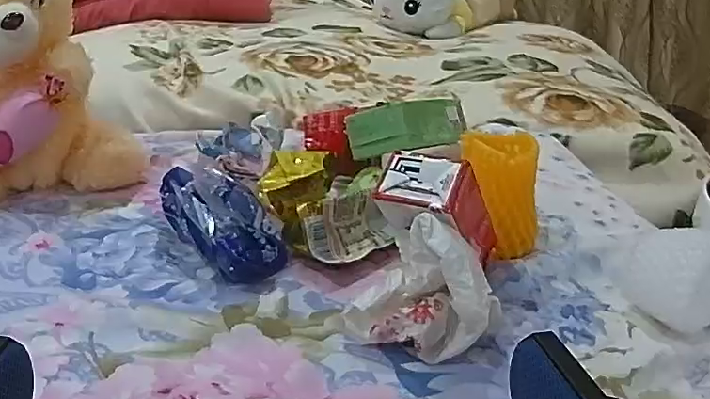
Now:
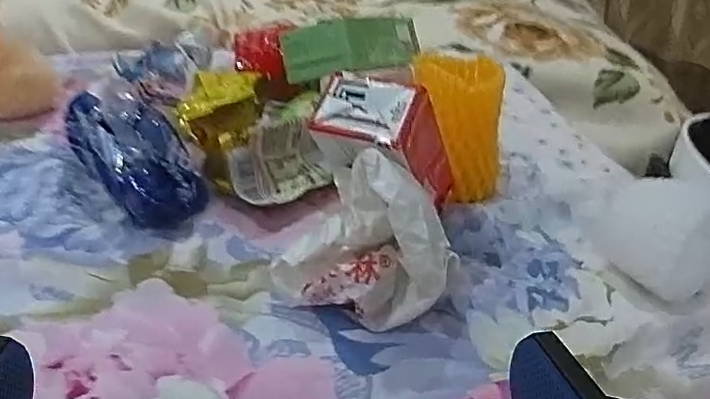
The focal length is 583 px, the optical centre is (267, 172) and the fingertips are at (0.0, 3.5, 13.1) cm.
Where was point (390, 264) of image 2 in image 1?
[442, 307]
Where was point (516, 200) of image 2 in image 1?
[552, 256]
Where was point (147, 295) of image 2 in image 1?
[240, 337]
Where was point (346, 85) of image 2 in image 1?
[404, 161]
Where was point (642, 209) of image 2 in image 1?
[661, 255]
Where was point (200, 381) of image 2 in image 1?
out of view
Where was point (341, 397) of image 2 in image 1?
out of view
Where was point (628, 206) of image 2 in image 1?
[649, 254]
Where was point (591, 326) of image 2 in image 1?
[613, 355]
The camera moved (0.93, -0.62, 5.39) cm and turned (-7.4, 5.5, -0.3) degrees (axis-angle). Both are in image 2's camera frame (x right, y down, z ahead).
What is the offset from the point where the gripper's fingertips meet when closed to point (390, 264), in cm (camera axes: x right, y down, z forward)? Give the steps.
Same point in image 1: (442, 307)
Lens distortion: too large to triangulate
Estimated depth ≈ 22.2 cm
Right of the camera ≈ 4.8 cm
Down from the camera ≈ 3.6 cm
Offset = (right, down, depth) − fingertips = (4.8, 3.6, 22.2) − (0.0, 3.5, 13.1) = (4.8, 0.1, 9.1) cm
Between the fingers? no
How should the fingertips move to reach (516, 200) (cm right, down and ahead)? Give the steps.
Same point in image 1: (552, 256)
Lens distortion: too large to triangulate
Estimated depth ≈ 30.3 cm
Right of the camera ≈ 13.9 cm
Down from the camera ≈ 1.6 cm
Offset = (right, down, depth) − fingertips = (13.9, 1.6, 30.3) − (0.0, 3.5, 13.1) = (13.9, -1.9, 17.2) cm
Between the fingers? no
